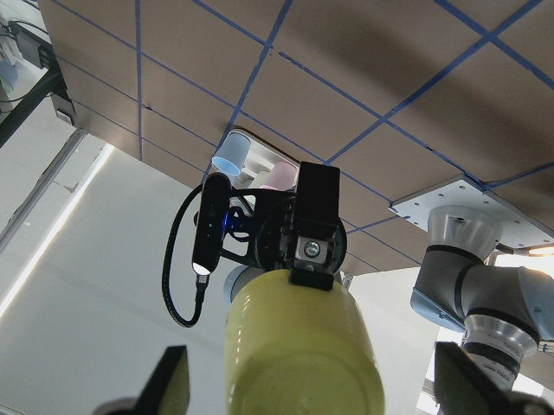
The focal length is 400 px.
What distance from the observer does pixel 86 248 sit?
7.688ft

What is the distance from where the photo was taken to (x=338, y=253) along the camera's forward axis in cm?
31.9

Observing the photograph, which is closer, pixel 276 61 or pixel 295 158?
pixel 276 61

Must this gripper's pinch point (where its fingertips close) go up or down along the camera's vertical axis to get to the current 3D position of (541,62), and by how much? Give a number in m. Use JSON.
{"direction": "up", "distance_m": 0.241}

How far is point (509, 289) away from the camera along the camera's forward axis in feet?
2.228

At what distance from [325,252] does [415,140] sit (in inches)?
21.26

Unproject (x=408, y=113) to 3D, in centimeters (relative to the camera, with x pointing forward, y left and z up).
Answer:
(68.1, -22.0, 16.2)

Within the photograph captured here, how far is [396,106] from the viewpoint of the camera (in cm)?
67.7

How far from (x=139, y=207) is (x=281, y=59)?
1959mm

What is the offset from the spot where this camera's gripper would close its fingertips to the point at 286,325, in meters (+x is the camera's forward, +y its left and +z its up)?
(0.041, 0.008, -0.001)

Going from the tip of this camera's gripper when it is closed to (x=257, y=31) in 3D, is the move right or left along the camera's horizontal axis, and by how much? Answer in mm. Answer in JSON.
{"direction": "left", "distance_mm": 46}

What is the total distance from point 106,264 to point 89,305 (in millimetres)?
242

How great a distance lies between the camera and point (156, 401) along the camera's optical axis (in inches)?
4.41

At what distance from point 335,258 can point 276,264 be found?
92mm

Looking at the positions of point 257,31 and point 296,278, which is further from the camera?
point 257,31

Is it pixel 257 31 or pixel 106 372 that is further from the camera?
pixel 106 372

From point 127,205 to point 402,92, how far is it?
2107 mm

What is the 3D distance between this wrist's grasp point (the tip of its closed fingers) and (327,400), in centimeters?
4.1

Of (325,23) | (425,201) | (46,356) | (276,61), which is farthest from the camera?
(46,356)

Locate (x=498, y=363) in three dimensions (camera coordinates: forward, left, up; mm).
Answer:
(642, -353, -249)

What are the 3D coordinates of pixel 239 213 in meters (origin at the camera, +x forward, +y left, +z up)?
(0.396, 0.038, -0.005)

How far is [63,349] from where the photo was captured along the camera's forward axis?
2224mm

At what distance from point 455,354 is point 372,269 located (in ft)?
4.503

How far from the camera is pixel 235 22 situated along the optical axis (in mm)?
658

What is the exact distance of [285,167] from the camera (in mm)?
1005

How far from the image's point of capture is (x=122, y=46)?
0.852 metres

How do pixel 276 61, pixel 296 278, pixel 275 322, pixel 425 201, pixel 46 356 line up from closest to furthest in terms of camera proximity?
pixel 275 322 → pixel 296 278 → pixel 276 61 → pixel 425 201 → pixel 46 356
